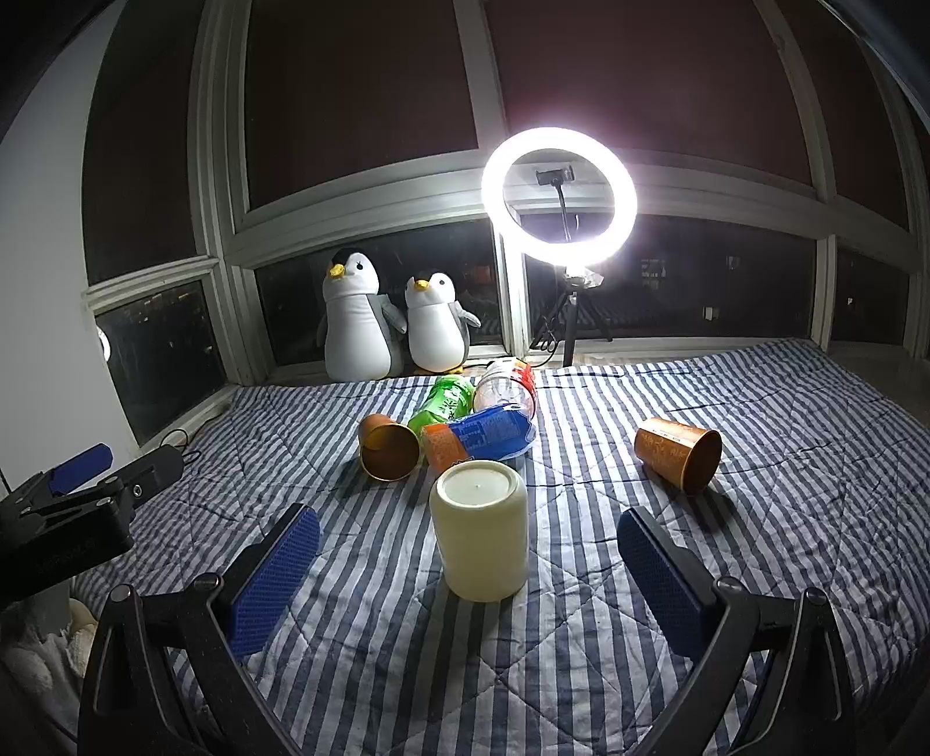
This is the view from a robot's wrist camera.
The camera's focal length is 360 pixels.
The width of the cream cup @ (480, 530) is 0.068 m.
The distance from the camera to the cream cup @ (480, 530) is 0.229 m.
